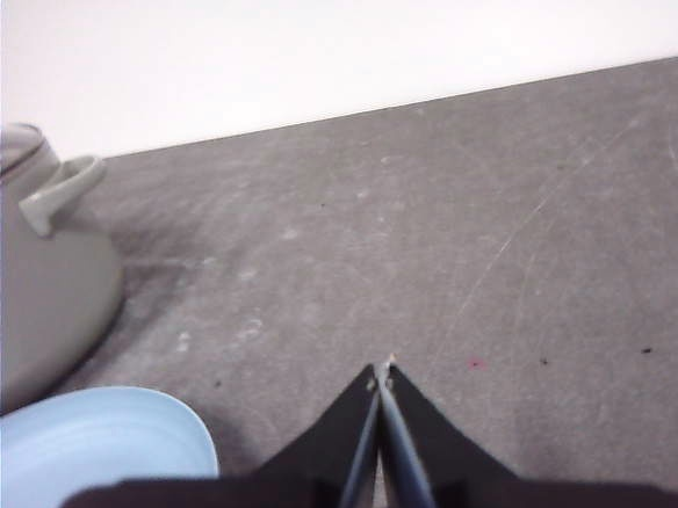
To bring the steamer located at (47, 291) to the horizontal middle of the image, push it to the right.
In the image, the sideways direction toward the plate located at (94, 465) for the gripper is left.
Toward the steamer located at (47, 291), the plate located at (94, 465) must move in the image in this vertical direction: up.
